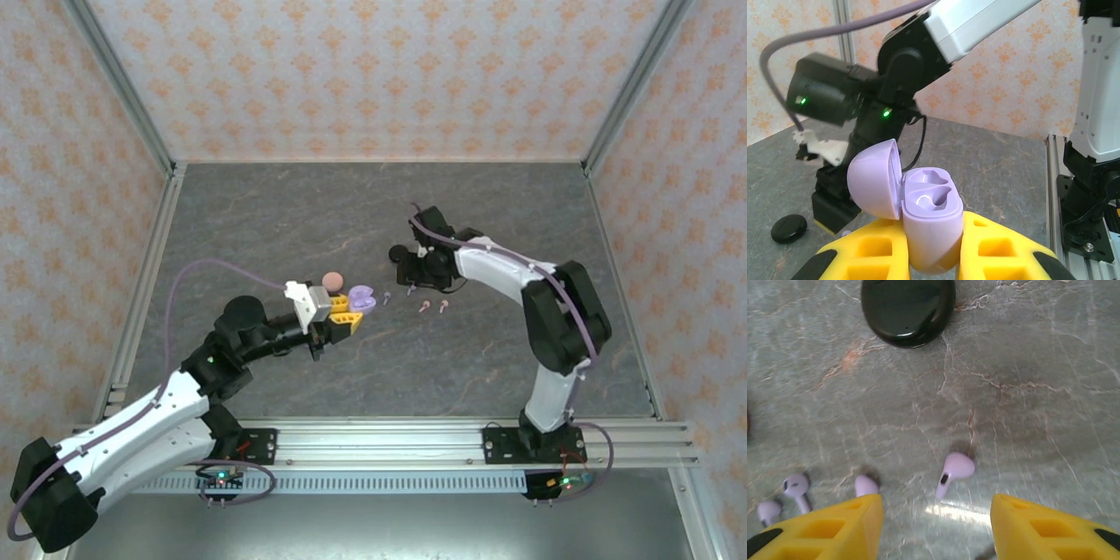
As seen in the photo, which lies farther from the camera: the lilac earbud @ (955, 469) or pixel (924, 530)? -> pixel (924, 530)
Tell me the distance from the viewpoint to the black round disc @ (908, 309). In inches, please. Leave out the unit. -> 4.2
In this image, which is closer: pixel (1023, 524) or pixel (931, 295)? -> pixel (1023, 524)
What's the range from the camera to pixel (1044, 296)? In inches, please. Leave out the unit. -> 4.2
the camera and pixel (1048, 306) less than 2.7 inches apart? Answer yes or no. -> No.
How far into the scene is pixel (991, 373), counting from the camera? In inches, please. Leave out the unit. -> 4.7
